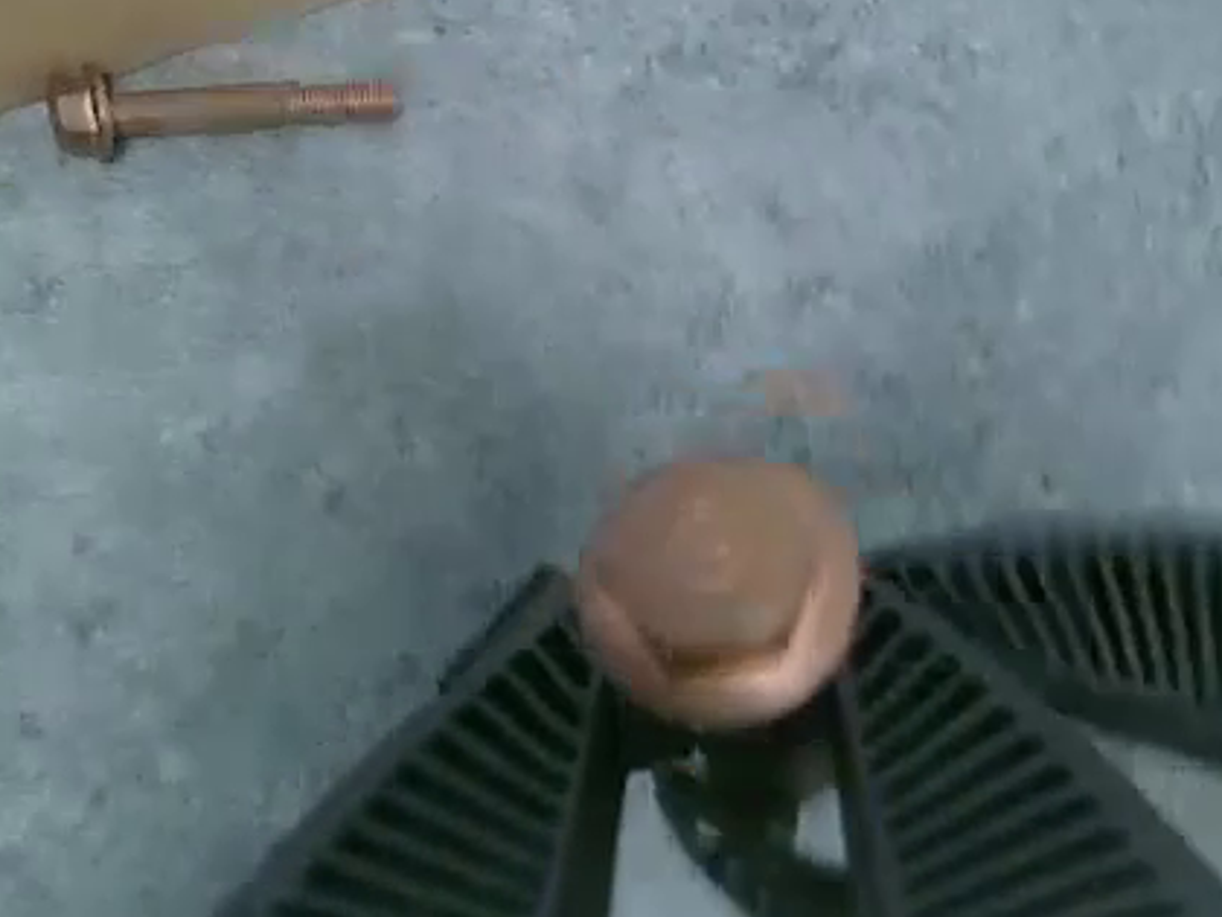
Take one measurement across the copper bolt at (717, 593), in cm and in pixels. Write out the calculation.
Real span ≈ 2.2 cm
Opposite edges: (712, 730), (723, 459)
Span in pixels = √((723 - 712)² + (730 - 459)²) = 271 px
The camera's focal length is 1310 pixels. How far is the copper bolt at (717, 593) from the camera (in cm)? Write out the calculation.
Distance = focal length × real span / span in pixels = 1310 × 2.2 / 271 = 10.6 cm
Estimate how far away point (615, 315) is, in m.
0.321
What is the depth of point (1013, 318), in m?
0.375
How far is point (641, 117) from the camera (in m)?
0.352
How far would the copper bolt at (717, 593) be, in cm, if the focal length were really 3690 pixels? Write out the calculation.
Distance = focal length × real span / span in pixels = 3690 × 2.2 / 271 = 30.0 cm
